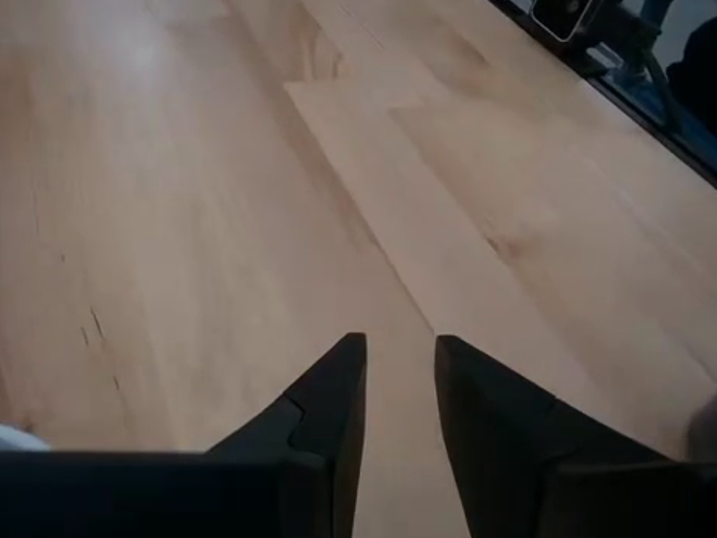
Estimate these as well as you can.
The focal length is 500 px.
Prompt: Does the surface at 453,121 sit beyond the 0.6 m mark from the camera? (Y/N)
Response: N

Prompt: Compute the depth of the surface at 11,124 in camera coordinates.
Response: It's roughly 0.222 m from the lens.

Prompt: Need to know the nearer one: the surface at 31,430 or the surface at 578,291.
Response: That's the surface at 31,430.

